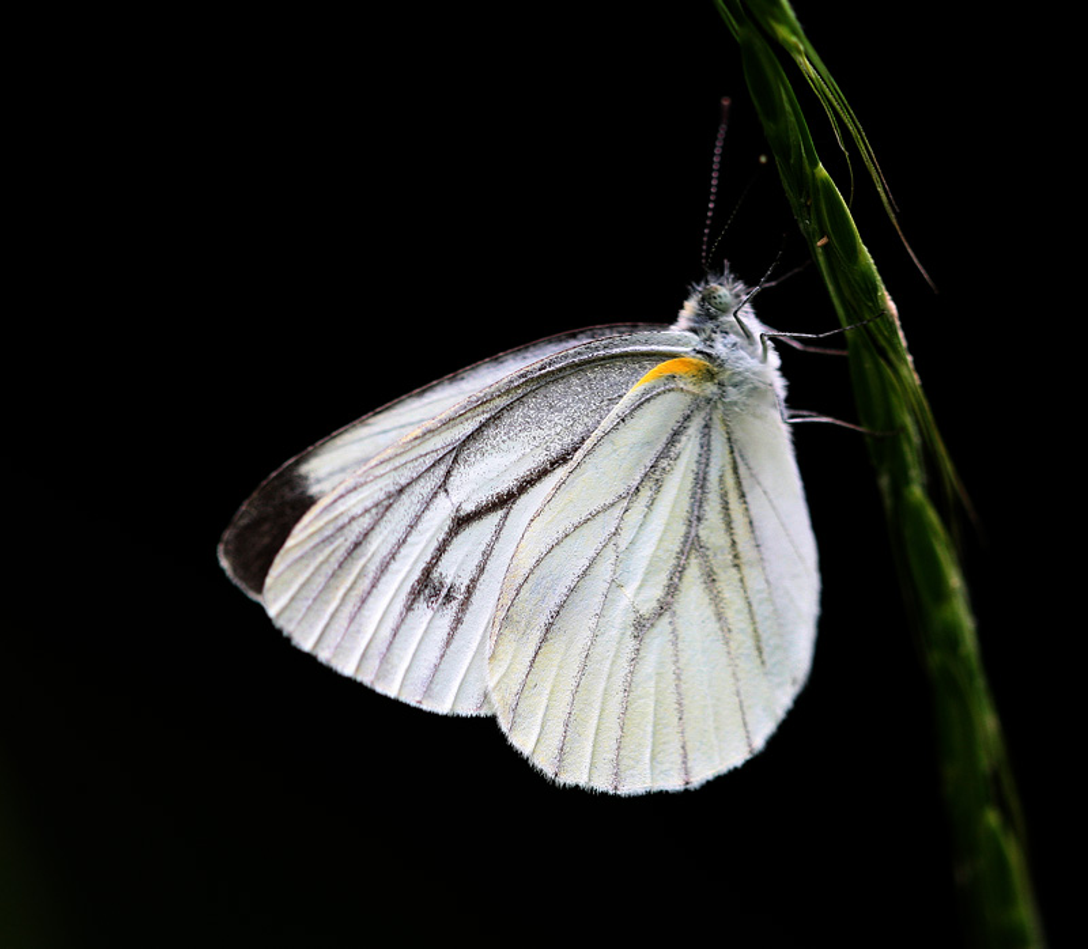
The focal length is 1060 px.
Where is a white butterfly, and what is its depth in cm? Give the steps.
Position in the image: (566, 547)
Edge pixels: (223, 555), (815, 543)
Apparent span = sqrt((815 - 223)^2 + (555 - 543)^2) = 592 px
True span: about 3.0 cm
Depth = focal length * true span / apparent span = 1060 * 3.0 / 592 = 5.4 cm
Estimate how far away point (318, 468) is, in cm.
5.8
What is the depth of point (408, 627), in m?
0.056
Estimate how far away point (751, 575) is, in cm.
5.0
